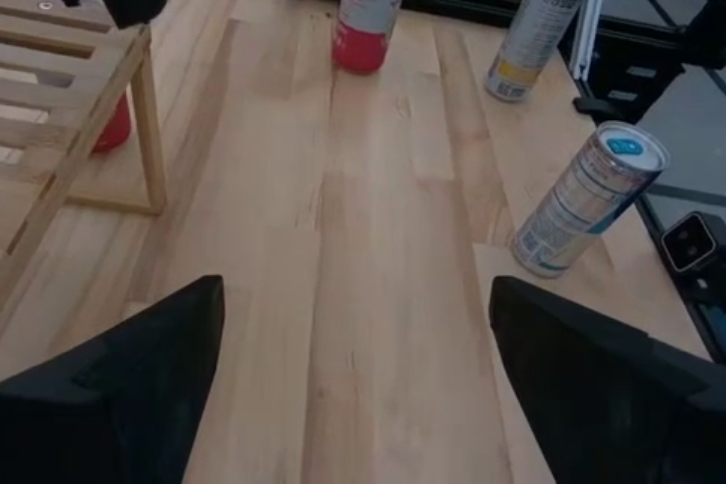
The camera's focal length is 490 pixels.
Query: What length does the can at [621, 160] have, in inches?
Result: 5.6 in
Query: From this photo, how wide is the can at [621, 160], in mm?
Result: 49 mm
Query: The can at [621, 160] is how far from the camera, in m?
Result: 0.335 m
